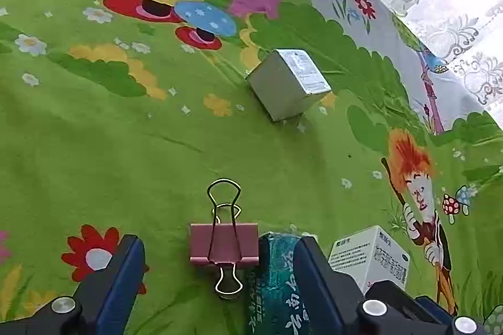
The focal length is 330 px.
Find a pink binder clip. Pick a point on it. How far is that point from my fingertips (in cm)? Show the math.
Where the fingertips would meet: pixel (216, 240), depth ≈ 13.1 cm
Pink binder clip: pixel (227, 245), depth ≈ 14.9 cm
Ahead = object depth - fingertip depth = 14.9 - 13.1 = 1.8 cm
Right of the fingertips ≈ 0.5 cm
Down from the fingertips ≈ 0.7 cm
Total distance = √(ahead² + right² + down²) = √(1.8² + 0.5² + 0.7²) = 2.0 cm
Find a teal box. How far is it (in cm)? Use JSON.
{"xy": [277, 319], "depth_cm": 13.8}
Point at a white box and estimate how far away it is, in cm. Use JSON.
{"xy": [287, 81], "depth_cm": 21.5}
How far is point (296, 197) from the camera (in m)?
0.215
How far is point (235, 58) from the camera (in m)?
0.248
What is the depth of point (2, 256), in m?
0.112
